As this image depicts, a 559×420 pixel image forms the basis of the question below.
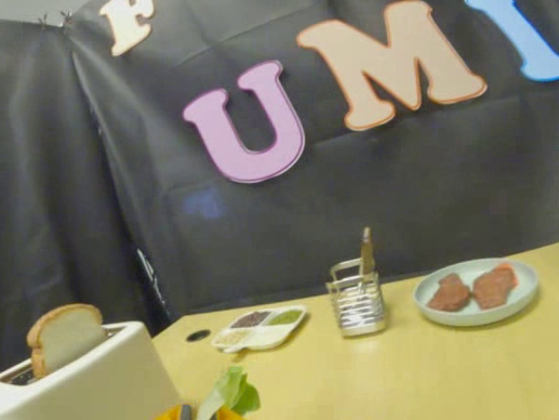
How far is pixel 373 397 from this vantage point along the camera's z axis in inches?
13.37

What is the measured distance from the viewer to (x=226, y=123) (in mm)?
949

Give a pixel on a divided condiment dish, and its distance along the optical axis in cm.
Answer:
(258, 327), 62.1 cm

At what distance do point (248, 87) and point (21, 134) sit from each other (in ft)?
2.11

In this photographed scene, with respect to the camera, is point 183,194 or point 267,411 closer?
point 267,411

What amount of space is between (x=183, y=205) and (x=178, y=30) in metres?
0.64

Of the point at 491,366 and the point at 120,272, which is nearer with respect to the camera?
the point at 491,366

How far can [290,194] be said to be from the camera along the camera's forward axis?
910 millimetres

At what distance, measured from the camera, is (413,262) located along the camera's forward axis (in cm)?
82.2

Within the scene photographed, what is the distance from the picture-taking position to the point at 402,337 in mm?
469

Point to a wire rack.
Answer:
(356,299)

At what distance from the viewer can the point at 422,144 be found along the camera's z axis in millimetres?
781

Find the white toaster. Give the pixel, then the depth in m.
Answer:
(66, 409), 0.211 m

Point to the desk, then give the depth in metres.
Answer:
(455,388), 0.305 metres

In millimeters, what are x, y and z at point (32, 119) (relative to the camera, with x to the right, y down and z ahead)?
(-684, -343, 827)

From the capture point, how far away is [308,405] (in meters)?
0.36

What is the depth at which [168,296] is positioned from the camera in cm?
100.6

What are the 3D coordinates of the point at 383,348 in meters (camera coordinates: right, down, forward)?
(0.156, 0.213, 0.455)

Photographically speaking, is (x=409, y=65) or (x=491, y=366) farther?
(x=409, y=65)

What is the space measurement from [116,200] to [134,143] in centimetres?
21.6

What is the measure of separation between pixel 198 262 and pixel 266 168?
1.217 feet
